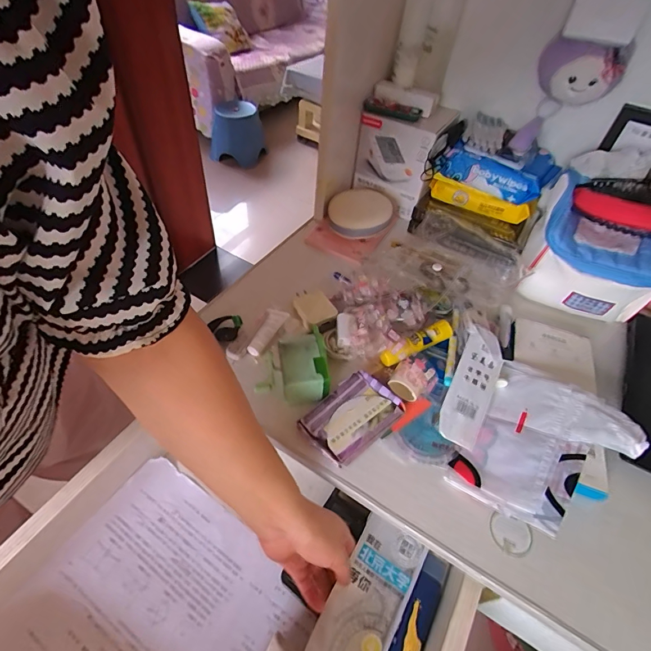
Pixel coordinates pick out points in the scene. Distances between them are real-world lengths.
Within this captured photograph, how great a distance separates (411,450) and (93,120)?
1.290 ft

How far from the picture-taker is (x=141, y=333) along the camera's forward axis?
0.895 feet

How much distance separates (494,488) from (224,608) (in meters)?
0.33

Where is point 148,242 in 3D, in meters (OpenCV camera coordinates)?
(-0.113, -0.053, 0.247)

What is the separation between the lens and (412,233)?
2.227 ft

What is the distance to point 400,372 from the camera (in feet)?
1.45

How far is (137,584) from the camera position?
1.461 feet

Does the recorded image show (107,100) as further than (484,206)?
No

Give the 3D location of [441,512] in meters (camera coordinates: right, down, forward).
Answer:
(0.116, 0.187, 0.387)

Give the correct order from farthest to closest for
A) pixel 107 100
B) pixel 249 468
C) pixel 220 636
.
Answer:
pixel 220 636 → pixel 249 468 → pixel 107 100

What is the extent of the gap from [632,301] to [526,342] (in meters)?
0.15

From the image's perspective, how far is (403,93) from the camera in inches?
24.44

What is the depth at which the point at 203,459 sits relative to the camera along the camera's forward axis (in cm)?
33.1

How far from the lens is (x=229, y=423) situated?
32.4 cm

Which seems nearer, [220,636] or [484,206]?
[220,636]

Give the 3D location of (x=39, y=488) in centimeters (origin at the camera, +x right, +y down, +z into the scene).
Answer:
(-46.0, 26.1, 62.2)

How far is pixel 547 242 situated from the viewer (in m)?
0.52

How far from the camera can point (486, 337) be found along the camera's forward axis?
476 millimetres

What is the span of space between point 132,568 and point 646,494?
574mm

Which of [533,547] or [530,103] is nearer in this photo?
[533,547]

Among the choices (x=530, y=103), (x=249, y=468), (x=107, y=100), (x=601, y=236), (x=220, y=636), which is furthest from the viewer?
(x=530, y=103)

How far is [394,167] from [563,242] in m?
0.29

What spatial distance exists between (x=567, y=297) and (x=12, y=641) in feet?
2.53
